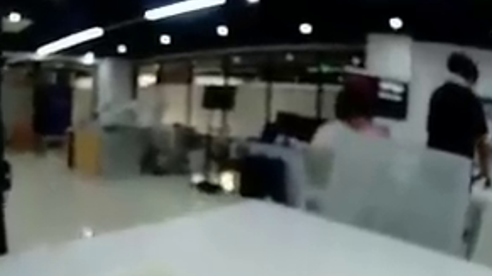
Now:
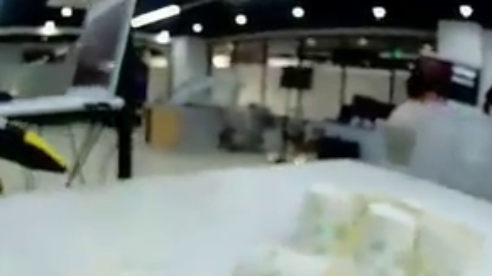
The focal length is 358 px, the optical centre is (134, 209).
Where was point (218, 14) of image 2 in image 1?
[143, 34]
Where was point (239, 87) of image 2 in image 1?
[163, 107]
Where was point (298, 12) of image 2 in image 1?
[223, 31]
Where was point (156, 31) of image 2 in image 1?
[80, 53]
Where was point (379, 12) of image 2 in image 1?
[306, 28]
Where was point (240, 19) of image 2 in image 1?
[165, 39]
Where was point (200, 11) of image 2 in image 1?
[123, 32]
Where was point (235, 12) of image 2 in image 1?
[159, 32]
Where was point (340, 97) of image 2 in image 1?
[265, 114]
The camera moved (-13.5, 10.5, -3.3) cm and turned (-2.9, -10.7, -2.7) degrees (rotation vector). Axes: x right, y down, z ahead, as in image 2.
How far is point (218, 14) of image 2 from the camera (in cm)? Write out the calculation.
Match in image 1: (143, 34)
Lens distortion: too large to triangulate
Depth ≈ 508.3 cm
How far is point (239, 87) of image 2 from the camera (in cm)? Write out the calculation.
Match in image 1: (163, 107)
Lens distortion: too large to triangulate
Depth ≈ 528.1 cm
